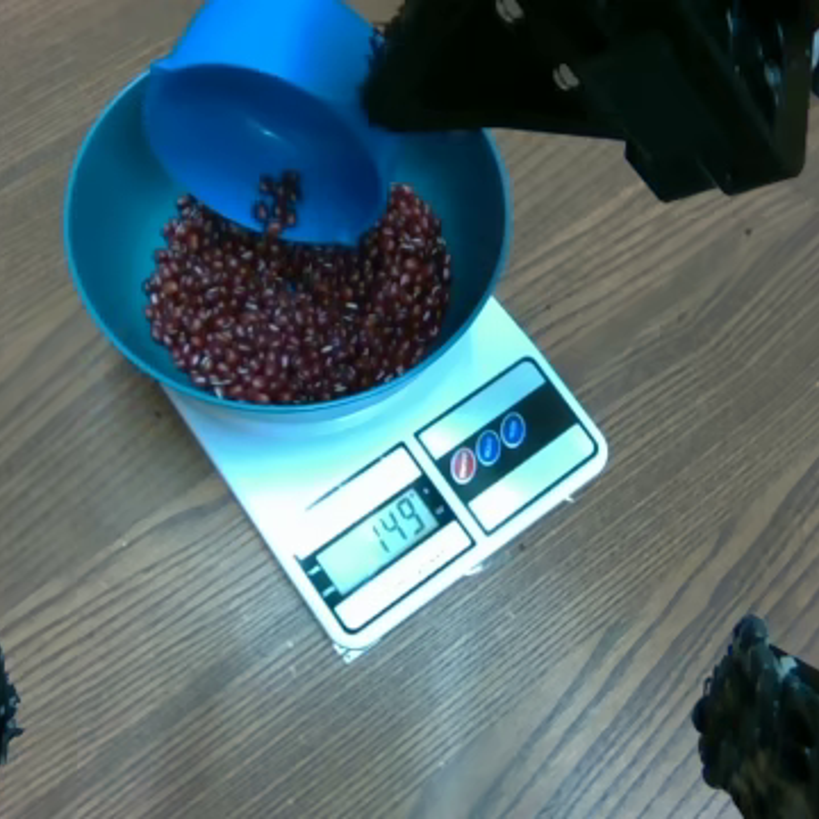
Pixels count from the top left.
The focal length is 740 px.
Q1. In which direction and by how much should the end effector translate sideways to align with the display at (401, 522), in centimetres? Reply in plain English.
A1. For the fingers to line up with the display at (401, 522), the hand should shift 1.3 cm to the right.

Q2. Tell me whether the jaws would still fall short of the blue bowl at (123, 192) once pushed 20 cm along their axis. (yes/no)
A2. Yes.

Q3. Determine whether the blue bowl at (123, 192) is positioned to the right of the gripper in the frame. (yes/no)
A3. No.

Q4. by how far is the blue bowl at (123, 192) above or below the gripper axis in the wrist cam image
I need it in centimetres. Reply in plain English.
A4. In the gripper's frame, the blue bowl at (123, 192) sits relative to its pointing line, up or down, at 2.0 cm up.

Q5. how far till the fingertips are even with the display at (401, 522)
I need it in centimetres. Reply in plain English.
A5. In the gripper's forward direction, the gap from the tips to the display at (401, 522) measures 19.8 cm.

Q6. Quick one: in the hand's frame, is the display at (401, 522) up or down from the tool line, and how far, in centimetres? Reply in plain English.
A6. The up/down move of the end effector in its own frame that lines it up with the display at (401, 522) is 11.3 cm down.

